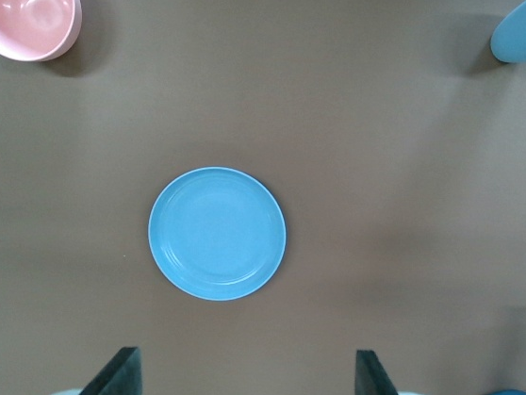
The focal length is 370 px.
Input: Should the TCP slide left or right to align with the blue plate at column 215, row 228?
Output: In this image, the blue plate at column 215, row 228 sits on the gripper's left.
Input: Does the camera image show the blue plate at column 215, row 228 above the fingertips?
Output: Yes.
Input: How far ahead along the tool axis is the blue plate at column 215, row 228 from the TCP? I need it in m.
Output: The axial distance from the jaws to the blue plate at column 215, row 228 is 0.385 m.
